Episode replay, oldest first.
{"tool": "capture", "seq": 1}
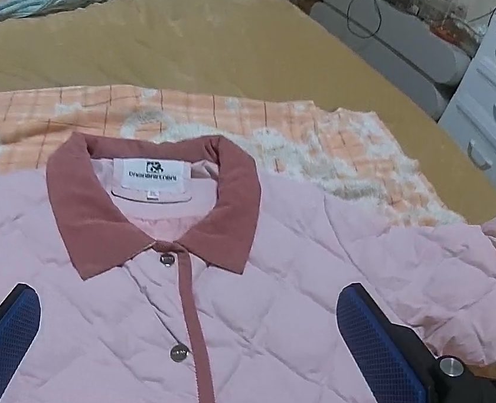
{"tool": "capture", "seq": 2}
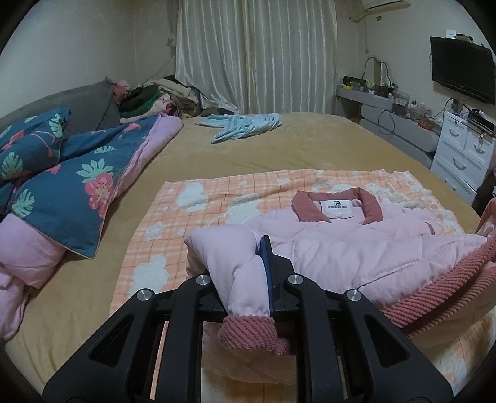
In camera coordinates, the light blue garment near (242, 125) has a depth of 102.7 cm.
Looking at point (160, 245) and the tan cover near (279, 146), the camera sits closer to point (160, 245).
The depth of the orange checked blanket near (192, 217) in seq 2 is 47.3 cm.
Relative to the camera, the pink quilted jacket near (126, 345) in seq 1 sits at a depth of 25.4 cm.
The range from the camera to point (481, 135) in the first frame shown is 122.0 cm.
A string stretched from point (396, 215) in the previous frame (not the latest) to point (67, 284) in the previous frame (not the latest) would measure 42.3 cm.
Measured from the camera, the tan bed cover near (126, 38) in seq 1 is 69.5 cm away.
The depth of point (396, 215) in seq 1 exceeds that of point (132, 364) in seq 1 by 24.3 cm.
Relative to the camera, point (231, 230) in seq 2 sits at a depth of 10.8 cm.
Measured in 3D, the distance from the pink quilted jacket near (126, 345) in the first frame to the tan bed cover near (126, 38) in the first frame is 66.2 cm.
